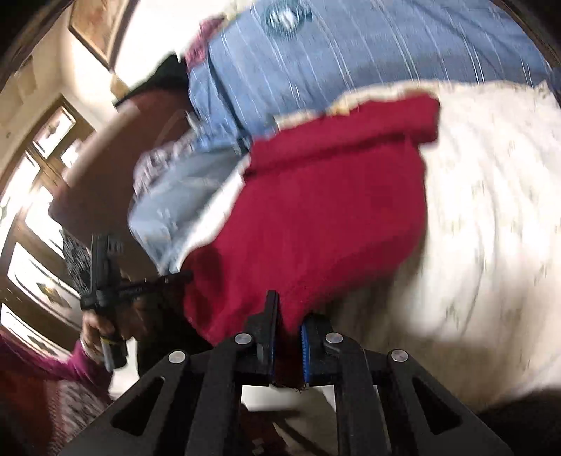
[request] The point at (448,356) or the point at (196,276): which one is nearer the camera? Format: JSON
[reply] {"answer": "point at (448,356)"}
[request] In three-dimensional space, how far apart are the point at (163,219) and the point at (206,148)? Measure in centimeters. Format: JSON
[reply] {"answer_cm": 28.4}
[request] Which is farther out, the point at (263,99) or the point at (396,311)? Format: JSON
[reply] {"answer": "point at (263,99)"}
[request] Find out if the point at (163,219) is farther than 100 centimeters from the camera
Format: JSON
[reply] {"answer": false}
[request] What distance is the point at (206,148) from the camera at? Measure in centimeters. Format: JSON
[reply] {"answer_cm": 66.8}
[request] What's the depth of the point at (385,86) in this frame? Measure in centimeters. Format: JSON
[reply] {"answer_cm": 35.1}
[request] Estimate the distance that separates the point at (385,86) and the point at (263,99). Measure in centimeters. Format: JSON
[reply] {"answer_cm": 35.8}
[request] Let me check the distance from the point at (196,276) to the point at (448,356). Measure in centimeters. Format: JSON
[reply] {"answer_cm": 31.0}
